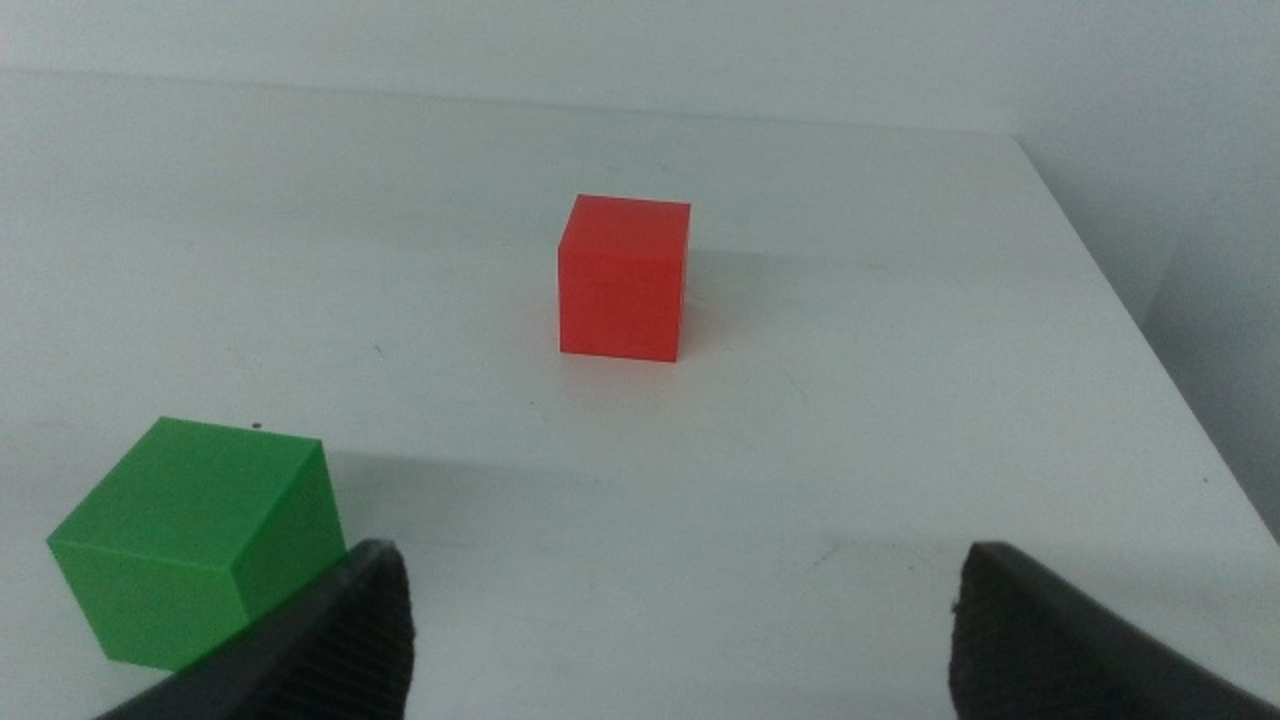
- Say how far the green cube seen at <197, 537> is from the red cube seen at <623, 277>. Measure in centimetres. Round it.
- Straight line: 18 centimetres.
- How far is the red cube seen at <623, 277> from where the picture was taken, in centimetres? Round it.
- Depth: 36 centimetres.
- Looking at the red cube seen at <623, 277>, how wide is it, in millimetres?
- Maybe 51 millimetres.
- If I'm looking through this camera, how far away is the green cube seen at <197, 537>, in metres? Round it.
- 0.23 metres, roughly.
